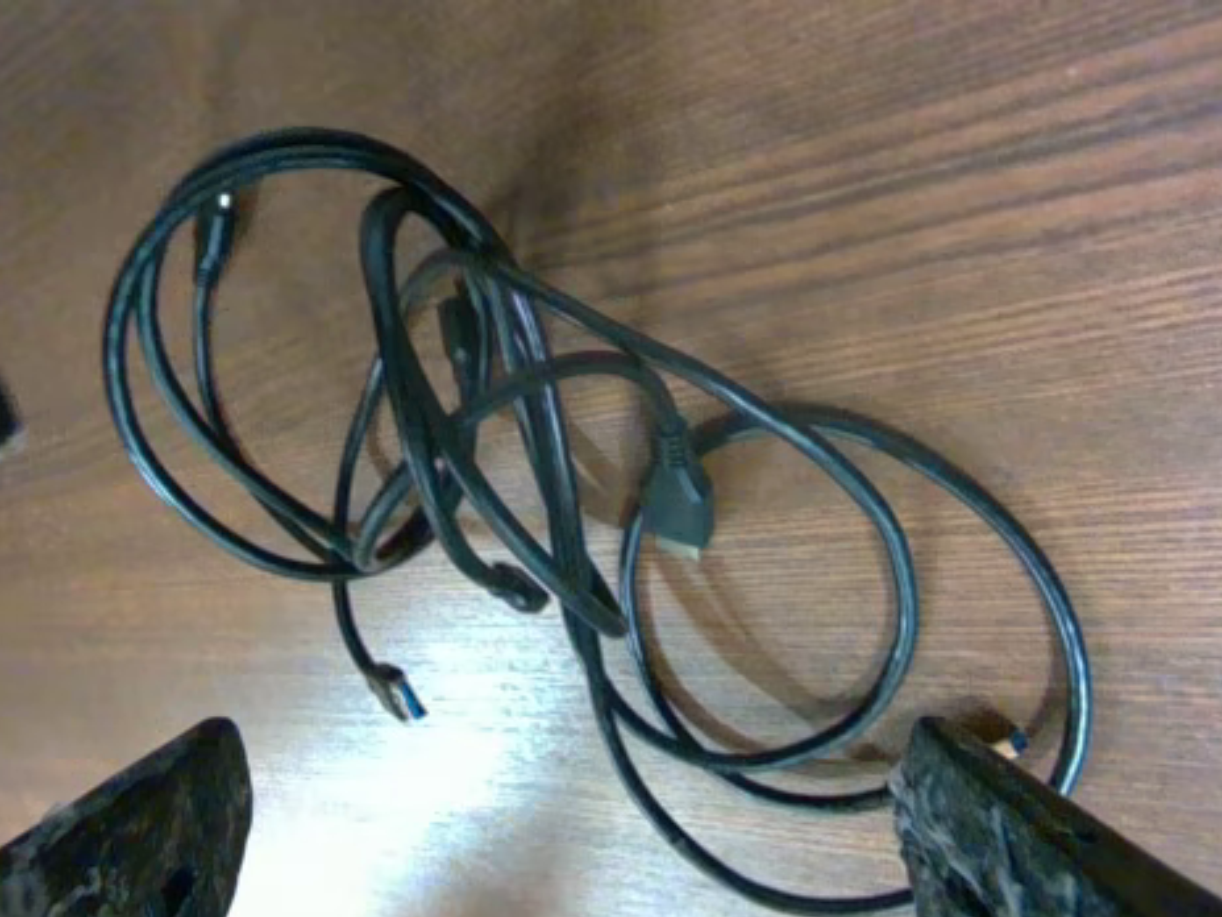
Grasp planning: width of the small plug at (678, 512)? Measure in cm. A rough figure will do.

2 cm

